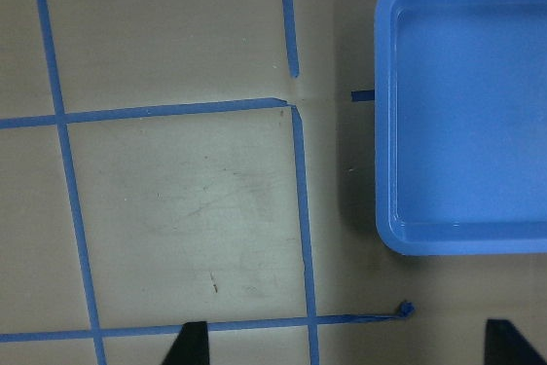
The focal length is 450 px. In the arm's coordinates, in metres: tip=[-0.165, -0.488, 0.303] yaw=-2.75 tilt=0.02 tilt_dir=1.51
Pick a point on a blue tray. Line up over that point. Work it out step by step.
Blue tray: at (500, 61)
Where the gripper would land: (331, 178)
Offset right in the image ≈ 0.168 m
Offset up in the image ≈ 0.113 m
Image right, in the arm's axes = (cos(yaw), sin(yaw)) = (cos(-2.75), sin(-2.75)) = (-0.924, -0.382)
Image up, in the arm's axes = (-sin(yaw), cos(yaw)) = (0.382, -0.924)
Move = offset right * image right + offset up * image up = 0.168 * (-0.924, -0.382) + 0.113 * (0.382, -0.924) = (-0.112, -0.169) m
Goal = tip + move = (-0.165, -0.488) + (-0.112, -0.169) = (-0.277, -0.657) m
Distance to move = sqrt((-0.112)^2 + (-0.169)^2) = 0.203 m
Lined up already (within 0.02 m)? 0.203 >= 0.02, so no
